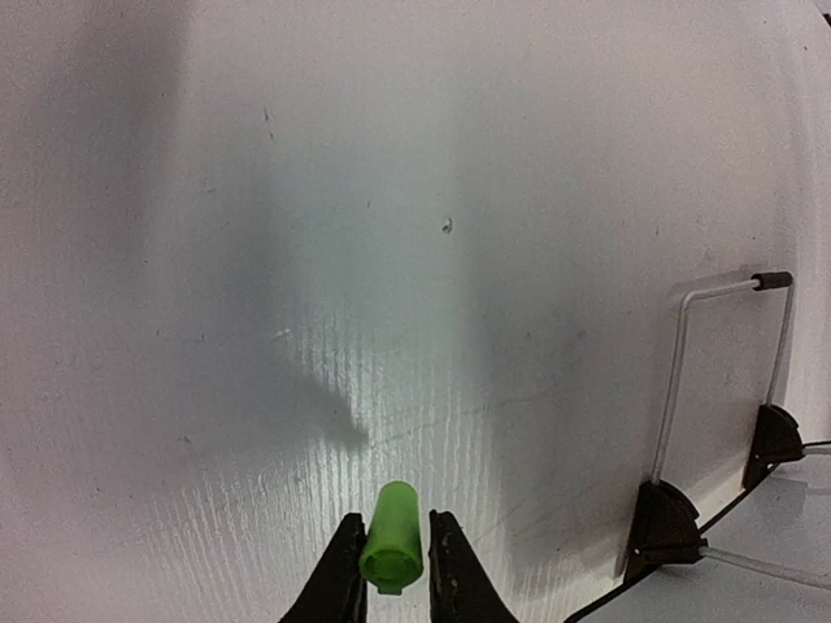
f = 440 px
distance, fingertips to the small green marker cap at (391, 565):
2 centimeters
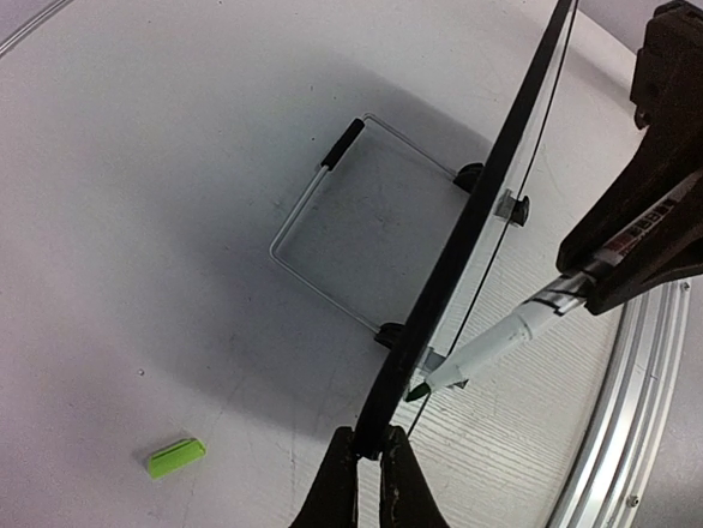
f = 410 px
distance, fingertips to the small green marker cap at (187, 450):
20 centimeters
